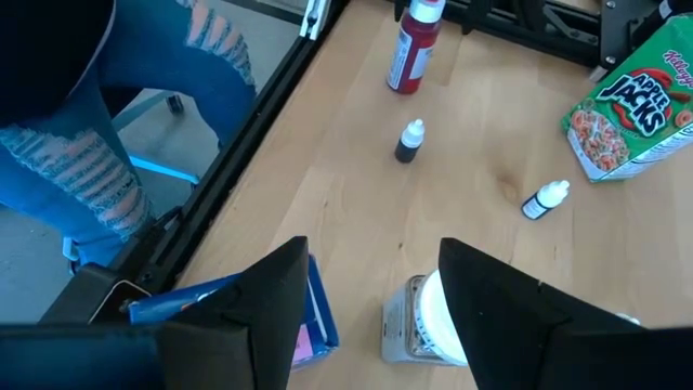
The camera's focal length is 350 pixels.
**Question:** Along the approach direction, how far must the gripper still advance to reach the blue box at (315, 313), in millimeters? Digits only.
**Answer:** 15

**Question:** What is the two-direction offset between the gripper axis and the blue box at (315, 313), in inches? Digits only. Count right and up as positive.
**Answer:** -0.9, -1.4

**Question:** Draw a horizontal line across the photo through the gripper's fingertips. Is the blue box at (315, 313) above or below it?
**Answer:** below

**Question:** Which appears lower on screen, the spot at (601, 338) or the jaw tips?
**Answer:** the spot at (601, 338)

